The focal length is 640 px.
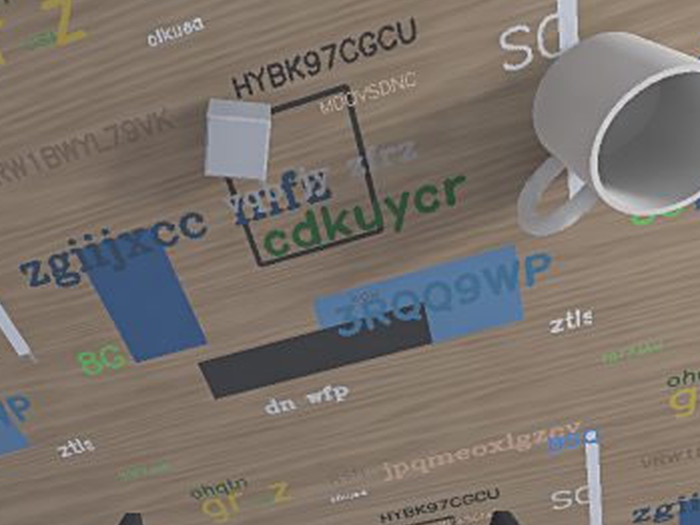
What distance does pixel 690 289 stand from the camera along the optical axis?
0.453 metres

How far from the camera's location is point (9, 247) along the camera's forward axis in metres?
0.376

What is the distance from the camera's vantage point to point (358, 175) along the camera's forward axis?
38.4 centimetres

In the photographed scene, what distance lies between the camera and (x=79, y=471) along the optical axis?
470 mm

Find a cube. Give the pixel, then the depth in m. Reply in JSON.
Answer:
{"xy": [237, 139], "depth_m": 0.332}

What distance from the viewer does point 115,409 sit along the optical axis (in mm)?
445

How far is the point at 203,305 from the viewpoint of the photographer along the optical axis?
16.25 inches

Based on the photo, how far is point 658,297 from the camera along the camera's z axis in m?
0.453

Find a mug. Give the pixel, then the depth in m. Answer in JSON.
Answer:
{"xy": [644, 137], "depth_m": 0.384}
